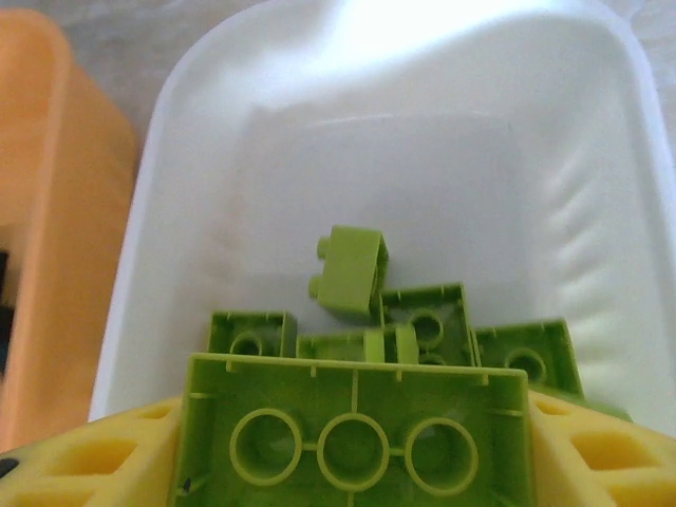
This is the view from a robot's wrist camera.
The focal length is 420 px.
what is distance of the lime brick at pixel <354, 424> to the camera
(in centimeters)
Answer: Maybe 7.3 centimeters.
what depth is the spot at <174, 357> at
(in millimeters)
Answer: The spot at <174, 357> sits about 153 millimeters away.
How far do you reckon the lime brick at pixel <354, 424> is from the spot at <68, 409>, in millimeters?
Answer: Close to 129 millimeters.
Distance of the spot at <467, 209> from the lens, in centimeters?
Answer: 18.3 centimeters.
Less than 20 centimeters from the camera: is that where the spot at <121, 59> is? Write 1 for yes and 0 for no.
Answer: 0
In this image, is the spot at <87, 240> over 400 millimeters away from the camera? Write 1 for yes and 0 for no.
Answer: 0
